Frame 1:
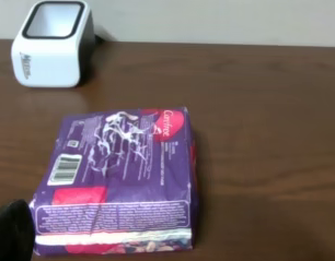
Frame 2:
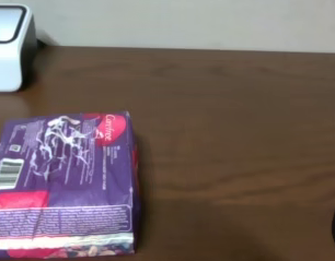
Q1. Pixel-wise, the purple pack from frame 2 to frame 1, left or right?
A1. right

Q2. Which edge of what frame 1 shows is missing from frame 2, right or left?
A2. left

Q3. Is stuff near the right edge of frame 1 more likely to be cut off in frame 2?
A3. no

